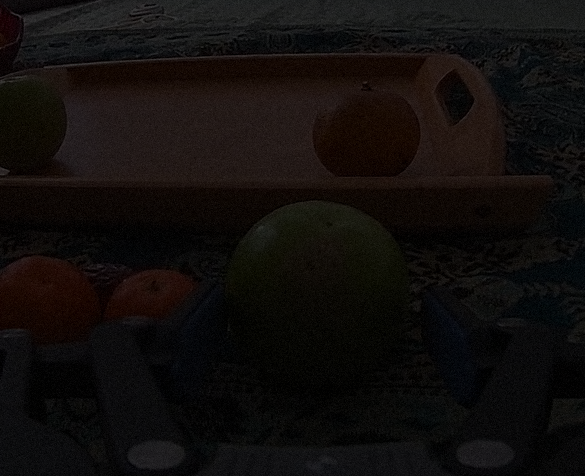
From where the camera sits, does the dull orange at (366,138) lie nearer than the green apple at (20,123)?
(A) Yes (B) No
A
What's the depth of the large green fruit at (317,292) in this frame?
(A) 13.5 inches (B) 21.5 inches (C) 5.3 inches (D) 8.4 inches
C
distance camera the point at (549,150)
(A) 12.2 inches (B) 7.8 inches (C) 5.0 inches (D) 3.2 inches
A
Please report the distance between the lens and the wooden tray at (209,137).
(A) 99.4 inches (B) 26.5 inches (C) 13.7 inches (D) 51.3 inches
C
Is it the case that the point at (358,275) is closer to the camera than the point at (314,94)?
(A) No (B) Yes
B
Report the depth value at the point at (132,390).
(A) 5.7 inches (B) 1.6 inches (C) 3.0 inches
C
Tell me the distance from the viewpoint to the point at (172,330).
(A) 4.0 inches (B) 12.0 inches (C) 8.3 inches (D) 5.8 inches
A
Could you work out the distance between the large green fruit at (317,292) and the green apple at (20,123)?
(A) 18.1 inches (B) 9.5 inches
B
